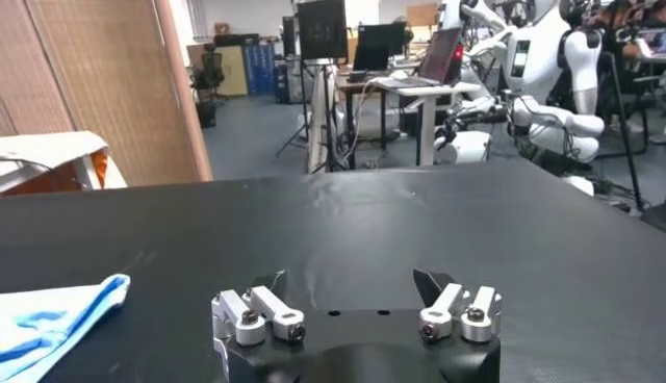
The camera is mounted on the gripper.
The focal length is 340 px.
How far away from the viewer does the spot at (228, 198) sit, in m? 0.562 metres
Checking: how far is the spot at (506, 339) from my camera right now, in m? 0.265 metres
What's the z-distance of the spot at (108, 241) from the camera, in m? 0.452 metres
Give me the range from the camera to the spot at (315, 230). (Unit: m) 0.443 metres
